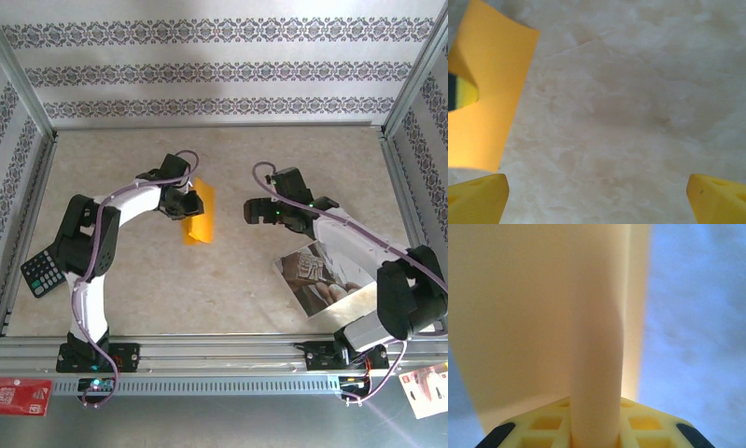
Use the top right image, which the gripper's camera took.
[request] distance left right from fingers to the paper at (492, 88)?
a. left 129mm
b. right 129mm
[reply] a. left 129mm
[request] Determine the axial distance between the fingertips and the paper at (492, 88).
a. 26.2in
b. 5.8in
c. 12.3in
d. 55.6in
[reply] b. 5.8in
